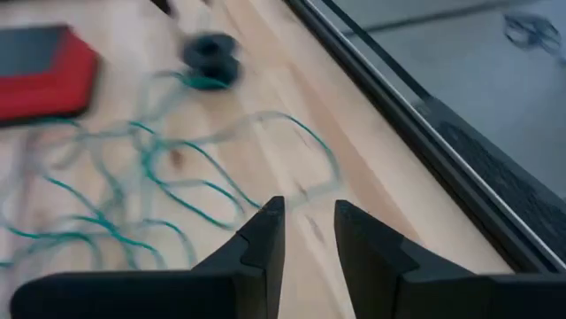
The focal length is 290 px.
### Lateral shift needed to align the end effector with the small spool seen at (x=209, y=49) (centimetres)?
9.8 cm to the left.

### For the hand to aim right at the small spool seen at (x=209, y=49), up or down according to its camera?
Up.

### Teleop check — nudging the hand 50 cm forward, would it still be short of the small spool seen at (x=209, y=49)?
No.

